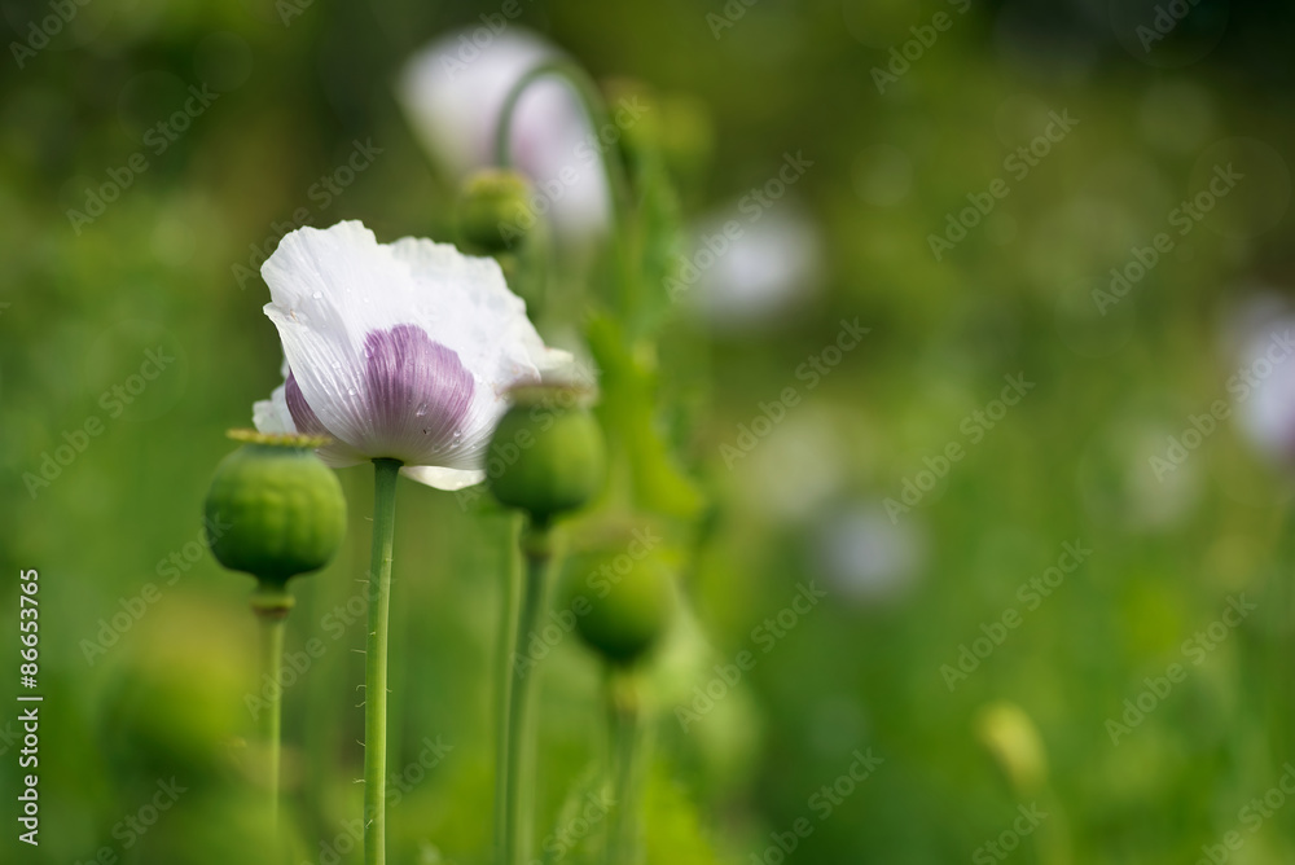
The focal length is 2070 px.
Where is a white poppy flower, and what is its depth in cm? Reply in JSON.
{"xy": [396, 351], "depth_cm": 55.5}
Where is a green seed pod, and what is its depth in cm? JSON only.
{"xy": [275, 508], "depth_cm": 52.2}
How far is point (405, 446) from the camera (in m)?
0.554
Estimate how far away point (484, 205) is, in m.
0.669
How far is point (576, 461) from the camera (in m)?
0.567
